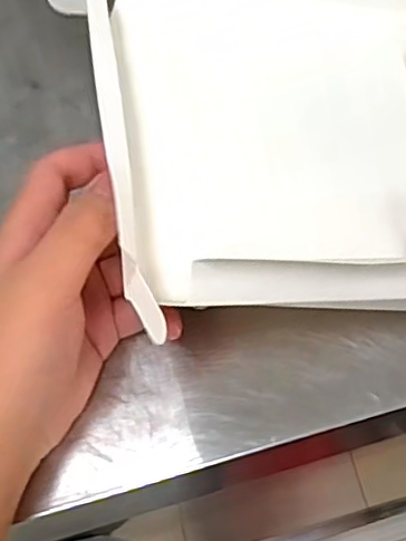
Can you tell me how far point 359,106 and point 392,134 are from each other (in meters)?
0.02

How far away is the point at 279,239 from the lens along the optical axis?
13.12 inches

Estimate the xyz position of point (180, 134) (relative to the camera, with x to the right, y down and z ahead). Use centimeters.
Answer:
(-1.0, -6.5, 34.8)

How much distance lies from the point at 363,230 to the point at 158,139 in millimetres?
110

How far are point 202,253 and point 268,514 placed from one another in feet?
2.90

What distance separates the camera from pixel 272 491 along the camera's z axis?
109.3cm

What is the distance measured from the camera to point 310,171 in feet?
1.18

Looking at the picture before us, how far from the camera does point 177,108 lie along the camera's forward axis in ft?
1.17

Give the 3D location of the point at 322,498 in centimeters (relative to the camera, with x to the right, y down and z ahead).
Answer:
(20.6, 39.1, 108.6)

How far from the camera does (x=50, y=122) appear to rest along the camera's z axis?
42.2 centimetres

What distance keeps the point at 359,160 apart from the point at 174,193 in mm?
107

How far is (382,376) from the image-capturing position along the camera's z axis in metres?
0.32

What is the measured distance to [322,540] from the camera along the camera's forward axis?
3.456 feet

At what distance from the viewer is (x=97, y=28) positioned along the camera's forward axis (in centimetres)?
34.7

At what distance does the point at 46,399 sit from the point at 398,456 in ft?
3.00

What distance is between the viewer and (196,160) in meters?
0.34

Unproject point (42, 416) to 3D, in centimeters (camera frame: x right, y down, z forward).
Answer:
(-6.9, 6.4, 28.9)
